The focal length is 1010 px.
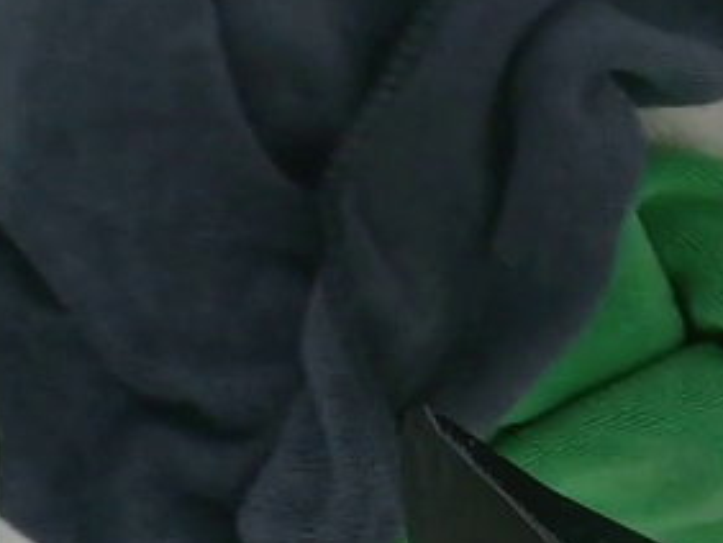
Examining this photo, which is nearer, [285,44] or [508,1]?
[508,1]

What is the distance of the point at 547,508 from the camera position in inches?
4.22

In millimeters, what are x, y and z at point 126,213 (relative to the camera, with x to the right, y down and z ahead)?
(-58, -14, 245)

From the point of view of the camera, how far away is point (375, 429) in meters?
0.221

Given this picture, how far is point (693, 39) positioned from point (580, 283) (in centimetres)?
6.0

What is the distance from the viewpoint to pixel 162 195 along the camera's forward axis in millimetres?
246

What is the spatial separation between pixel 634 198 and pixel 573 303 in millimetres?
26

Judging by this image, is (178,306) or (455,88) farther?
(178,306)

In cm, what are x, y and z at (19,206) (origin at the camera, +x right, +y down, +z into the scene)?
(-8.4, -1.6, 23.8)

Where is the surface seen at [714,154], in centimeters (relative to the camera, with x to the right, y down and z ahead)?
(8.3, -2.8, 25.5)

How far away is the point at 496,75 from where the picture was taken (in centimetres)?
22.8

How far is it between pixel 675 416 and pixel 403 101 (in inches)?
3.72

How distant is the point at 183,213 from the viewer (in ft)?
0.813

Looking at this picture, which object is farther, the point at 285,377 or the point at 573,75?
the point at 285,377

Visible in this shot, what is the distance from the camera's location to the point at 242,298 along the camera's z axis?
10.07 inches

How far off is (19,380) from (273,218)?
75mm

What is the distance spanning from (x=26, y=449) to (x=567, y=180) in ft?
0.452

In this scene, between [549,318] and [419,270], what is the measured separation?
0.103 feet

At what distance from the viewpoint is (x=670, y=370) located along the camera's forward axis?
24.3 cm

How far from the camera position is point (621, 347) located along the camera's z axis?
24.5 centimetres

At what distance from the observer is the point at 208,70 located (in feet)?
0.801
